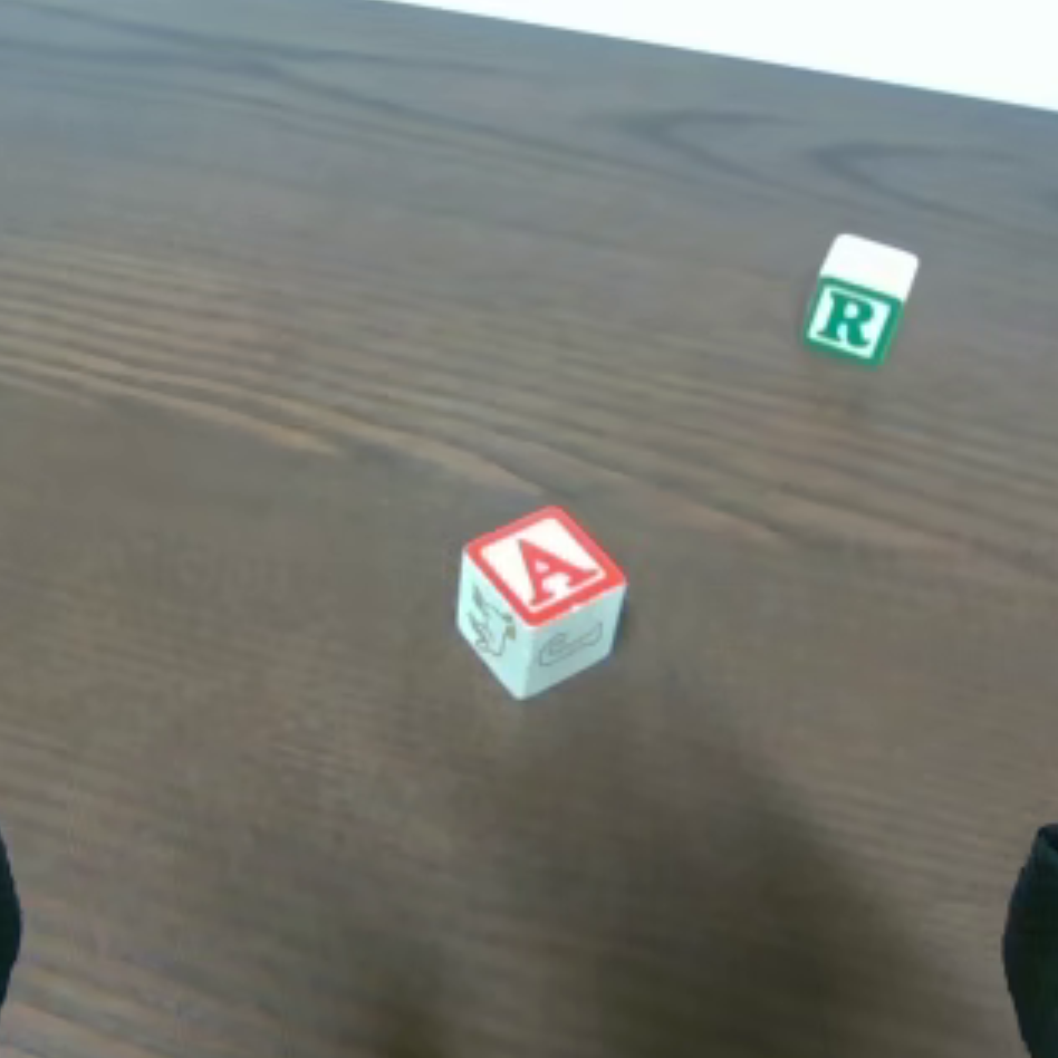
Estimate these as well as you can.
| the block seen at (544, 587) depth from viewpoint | 26.0 centimeters |
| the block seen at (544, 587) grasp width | 4.2 centimeters |
